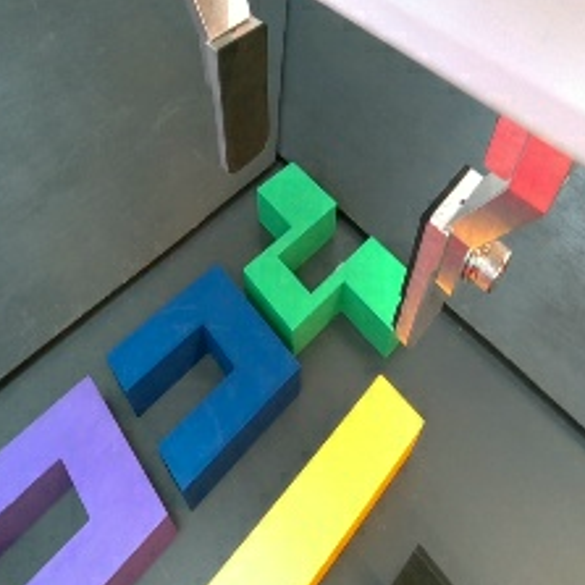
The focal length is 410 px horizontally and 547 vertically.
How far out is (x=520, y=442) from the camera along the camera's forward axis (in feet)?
0.967

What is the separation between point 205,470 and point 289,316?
104 mm

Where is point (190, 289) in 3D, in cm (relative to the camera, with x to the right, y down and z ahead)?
(-8.0, -0.1, 32.1)

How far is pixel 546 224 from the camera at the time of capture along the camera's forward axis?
1.019 ft

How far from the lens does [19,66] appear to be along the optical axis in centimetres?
31.1

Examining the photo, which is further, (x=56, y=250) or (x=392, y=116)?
(x=392, y=116)

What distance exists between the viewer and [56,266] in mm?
327

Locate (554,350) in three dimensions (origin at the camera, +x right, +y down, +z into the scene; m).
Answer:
(0.197, 0.033, 0.305)

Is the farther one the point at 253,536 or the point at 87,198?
the point at 87,198

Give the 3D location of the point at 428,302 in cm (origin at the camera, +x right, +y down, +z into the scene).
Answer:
(4.3, 0.3, 13.0)

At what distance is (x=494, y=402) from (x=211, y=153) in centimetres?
29.5

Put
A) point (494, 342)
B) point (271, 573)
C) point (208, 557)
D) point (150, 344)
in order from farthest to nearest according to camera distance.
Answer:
point (494, 342) > point (150, 344) > point (208, 557) > point (271, 573)

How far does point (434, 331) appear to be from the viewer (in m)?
0.341

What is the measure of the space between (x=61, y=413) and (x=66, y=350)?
70 millimetres

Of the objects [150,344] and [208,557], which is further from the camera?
[150,344]

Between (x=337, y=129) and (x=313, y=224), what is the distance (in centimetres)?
9.3

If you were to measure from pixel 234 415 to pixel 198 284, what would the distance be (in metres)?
0.091

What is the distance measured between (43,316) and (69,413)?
8.4 cm

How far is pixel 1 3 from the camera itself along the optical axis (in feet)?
0.999

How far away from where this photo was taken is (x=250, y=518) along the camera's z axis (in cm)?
26.9

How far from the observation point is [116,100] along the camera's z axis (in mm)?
349

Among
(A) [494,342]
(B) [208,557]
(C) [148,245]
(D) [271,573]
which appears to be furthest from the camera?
(C) [148,245]

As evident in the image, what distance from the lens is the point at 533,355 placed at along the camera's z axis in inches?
12.28
